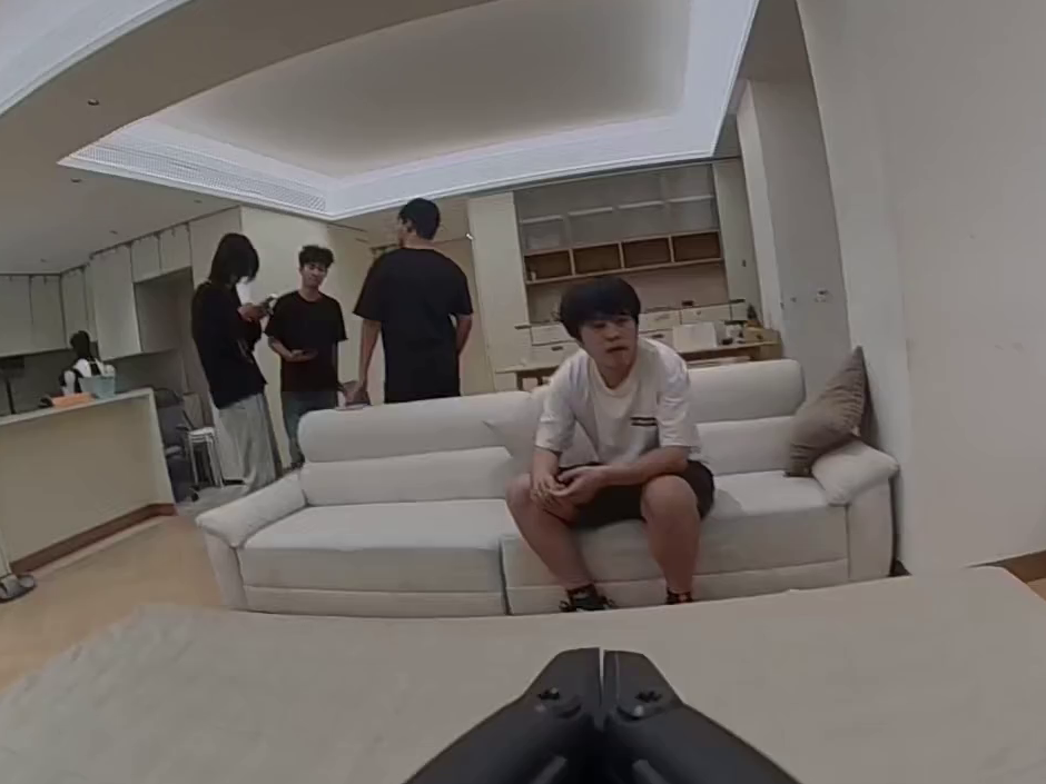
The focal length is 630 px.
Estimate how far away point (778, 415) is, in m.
2.519
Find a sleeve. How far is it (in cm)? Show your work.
Pixel: (672, 406)
Edge pixels: (670, 352), (679, 446)
Size in pixels = sqrt((679 - 670)**2 + (446 - 352)**2) = 94 px
Actual size ~ 28.0 cm
Depth = focal length * actual size / size in pixels = 630 * 28.0 / 94 = 187.7 cm
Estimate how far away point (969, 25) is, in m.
1.552
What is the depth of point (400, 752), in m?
0.766
